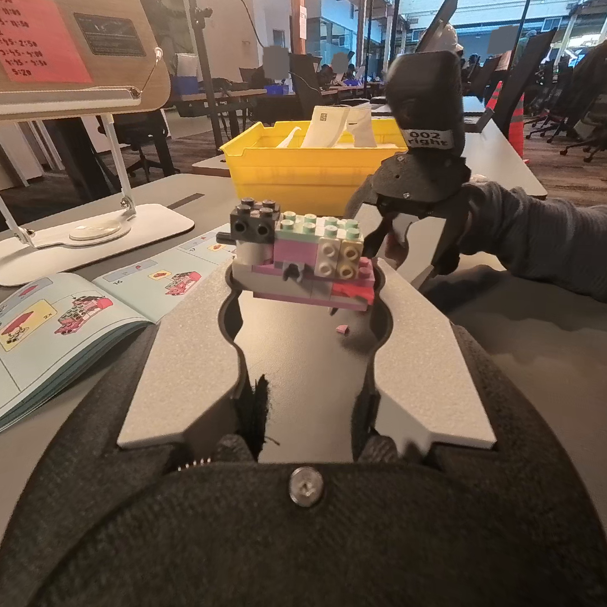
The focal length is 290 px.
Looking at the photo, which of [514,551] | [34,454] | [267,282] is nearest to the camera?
[514,551]

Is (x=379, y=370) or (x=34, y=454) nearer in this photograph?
(x=379, y=370)

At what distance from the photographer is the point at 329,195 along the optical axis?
421 mm

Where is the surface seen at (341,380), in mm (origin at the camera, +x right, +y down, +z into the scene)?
(27, 53, 207)

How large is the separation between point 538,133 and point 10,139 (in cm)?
696.8

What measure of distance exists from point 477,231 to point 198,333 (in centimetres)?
26.8

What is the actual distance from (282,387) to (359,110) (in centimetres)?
45.6

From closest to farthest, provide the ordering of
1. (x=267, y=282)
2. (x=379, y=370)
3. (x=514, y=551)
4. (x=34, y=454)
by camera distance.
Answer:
(x=514, y=551), (x=379, y=370), (x=267, y=282), (x=34, y=454)

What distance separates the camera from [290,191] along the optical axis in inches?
16.73

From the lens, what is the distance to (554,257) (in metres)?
0.250

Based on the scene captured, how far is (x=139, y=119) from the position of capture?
248.8 cm

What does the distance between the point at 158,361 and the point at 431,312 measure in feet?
0.279

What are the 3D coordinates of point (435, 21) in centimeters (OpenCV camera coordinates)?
(36.5, -78.3, 75.4)

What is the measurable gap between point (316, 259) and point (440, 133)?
18.1 cm

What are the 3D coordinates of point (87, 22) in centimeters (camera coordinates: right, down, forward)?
(-25.3, -33.0, 32.9)

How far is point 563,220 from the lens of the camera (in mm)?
241

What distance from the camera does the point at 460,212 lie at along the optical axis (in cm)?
21.4

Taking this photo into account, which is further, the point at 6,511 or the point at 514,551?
the point at 6,511

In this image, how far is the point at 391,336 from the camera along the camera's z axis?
0.088 meters

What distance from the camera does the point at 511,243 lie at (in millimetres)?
261

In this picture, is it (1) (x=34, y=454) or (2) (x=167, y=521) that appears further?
(1) (x=34, y=454)

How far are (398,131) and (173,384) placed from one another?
0.591 m

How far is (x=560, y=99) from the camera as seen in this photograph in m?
3.760
